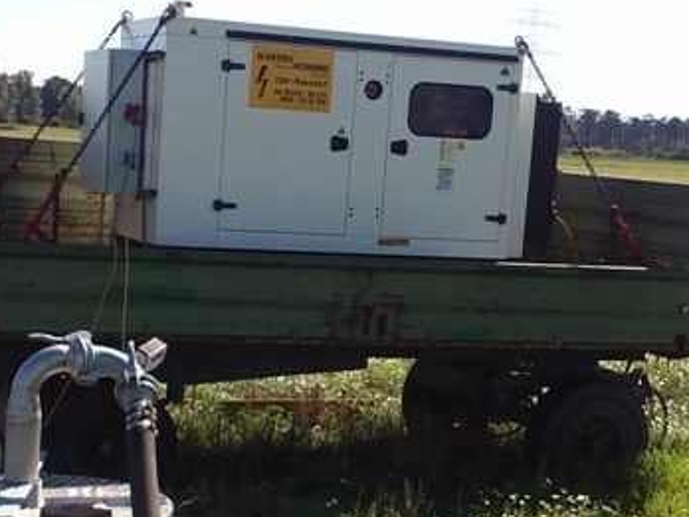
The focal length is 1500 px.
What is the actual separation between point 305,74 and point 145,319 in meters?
1.90

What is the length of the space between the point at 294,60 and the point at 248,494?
2637 mm

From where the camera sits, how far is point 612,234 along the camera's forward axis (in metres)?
11.4

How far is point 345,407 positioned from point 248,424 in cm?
106

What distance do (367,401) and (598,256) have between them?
2062 millimetres

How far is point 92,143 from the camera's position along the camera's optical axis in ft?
31.9

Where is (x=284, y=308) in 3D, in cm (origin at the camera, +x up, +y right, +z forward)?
(-29, -35, 876)

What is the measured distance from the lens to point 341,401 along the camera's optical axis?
37.2ft

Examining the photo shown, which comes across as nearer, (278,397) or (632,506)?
(632,506)

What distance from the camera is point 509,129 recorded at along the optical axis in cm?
985

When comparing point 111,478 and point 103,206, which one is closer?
point 111,478

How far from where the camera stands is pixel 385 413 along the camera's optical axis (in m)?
11.4

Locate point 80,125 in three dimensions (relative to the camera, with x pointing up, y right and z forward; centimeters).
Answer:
(92, -183, 1029)

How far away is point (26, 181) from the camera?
1016cm

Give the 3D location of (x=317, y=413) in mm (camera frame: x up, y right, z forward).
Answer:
(-1137, -197, 10989)

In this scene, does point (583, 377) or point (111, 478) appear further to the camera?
point (583, 377)

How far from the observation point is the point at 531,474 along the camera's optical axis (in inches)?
397

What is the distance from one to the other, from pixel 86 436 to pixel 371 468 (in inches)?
90.3

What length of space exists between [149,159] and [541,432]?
10.7 ft

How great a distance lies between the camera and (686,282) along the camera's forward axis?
10.1 metres

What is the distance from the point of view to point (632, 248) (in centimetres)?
1089
